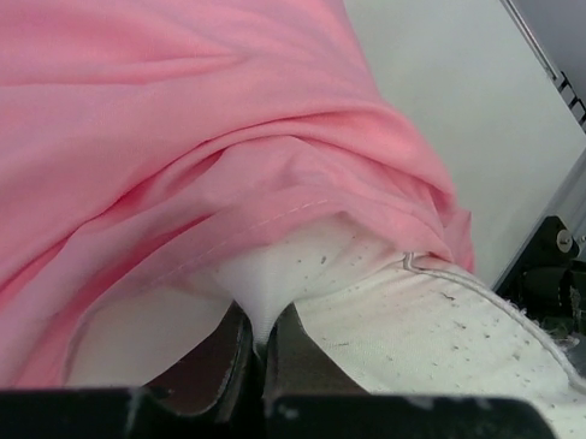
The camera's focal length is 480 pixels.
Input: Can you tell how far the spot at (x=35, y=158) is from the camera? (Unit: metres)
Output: about 0.172 m
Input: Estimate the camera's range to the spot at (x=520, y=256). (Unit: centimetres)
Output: about 58.8 cm
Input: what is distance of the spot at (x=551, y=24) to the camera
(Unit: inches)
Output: about 26.0 in
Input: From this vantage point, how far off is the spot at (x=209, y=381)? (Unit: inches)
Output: about 3.1 in
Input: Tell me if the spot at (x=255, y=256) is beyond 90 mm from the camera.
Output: yes
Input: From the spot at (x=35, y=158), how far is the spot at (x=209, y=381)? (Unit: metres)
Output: about 0.132 m
